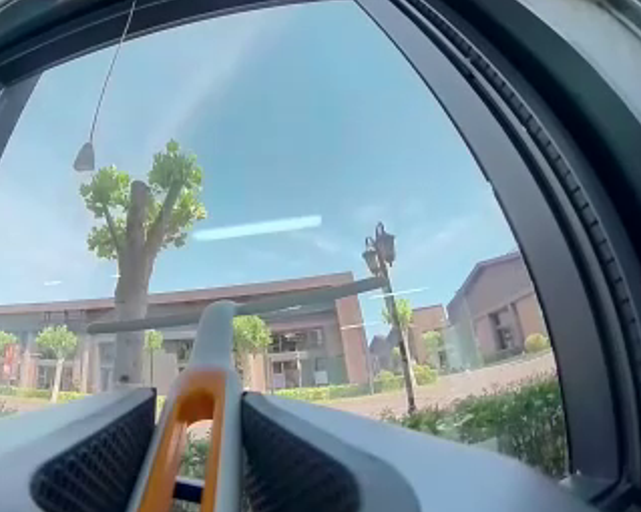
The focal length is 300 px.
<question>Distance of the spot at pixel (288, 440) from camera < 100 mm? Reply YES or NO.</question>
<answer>YES</answer>
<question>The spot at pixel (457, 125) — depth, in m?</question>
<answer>roughly 0.355 m</answer>
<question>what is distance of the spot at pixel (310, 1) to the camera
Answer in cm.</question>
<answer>roughly 49.3 cm</answer>
